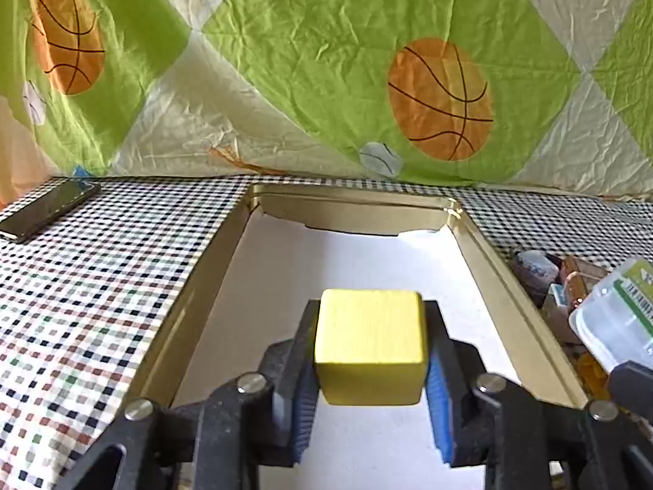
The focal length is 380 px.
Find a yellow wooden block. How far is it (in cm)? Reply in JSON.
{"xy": [369, 350], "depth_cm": 9.2}
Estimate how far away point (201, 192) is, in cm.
43.3
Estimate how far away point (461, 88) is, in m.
0.46
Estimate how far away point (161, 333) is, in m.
0.15
